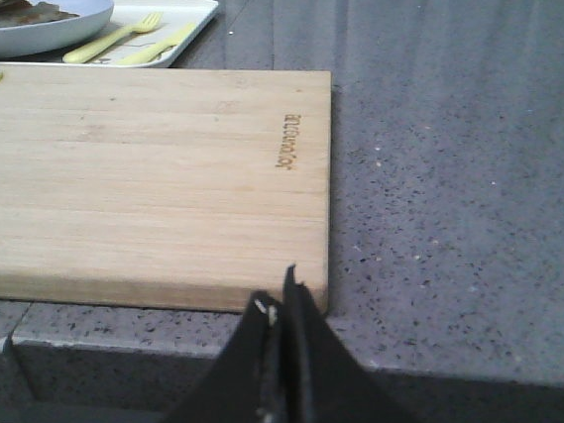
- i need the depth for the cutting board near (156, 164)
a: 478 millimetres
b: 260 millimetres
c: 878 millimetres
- b
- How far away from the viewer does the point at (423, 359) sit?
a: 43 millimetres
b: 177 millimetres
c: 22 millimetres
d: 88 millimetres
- b
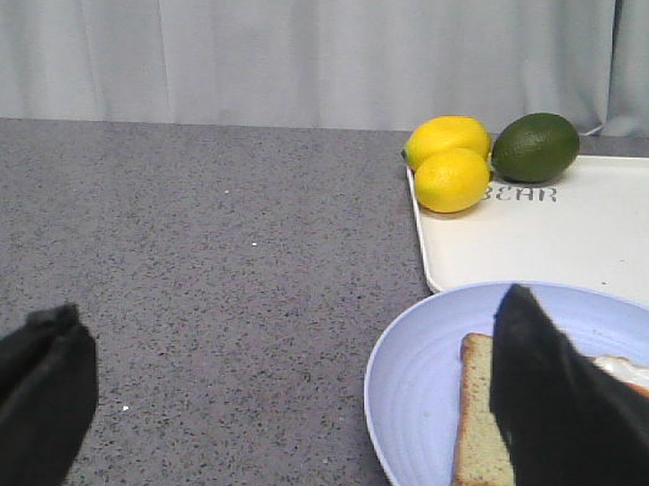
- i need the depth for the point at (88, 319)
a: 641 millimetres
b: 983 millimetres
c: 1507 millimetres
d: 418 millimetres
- d
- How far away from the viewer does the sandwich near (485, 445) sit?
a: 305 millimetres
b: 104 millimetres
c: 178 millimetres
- a
